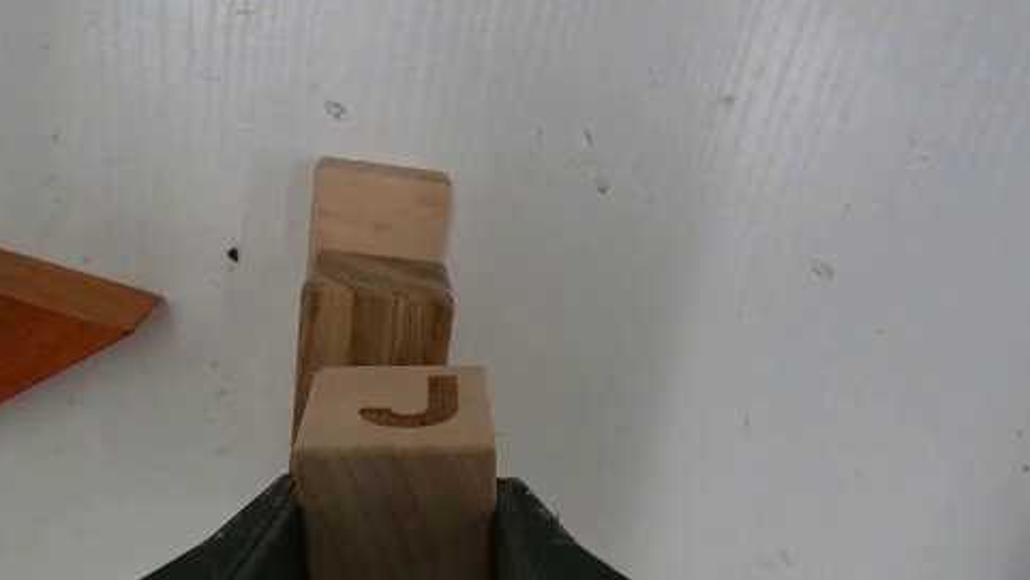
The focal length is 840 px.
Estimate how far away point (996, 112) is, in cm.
19.2
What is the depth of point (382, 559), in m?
0.129
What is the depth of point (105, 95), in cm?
18.2
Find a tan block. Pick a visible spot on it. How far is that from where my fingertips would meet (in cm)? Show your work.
Where the fingertips would meet: at (399, 495), depth: about 14.9 cm
Tan block: at (395, 454), depth: about 12.1 cm
Ahead = object depth - fingertip depth = 12.1 - 14.9 = -2.8 cm
Right of the fingertips: about 0.0 cm
Down from the fingertips: about -0.9 cm
Total distance = sqrt(ahead^2 + right^2 + down^2) = sqrt((-2.8)^2 + 0.0^2 + (-0.9)^2) = 2.9 cm
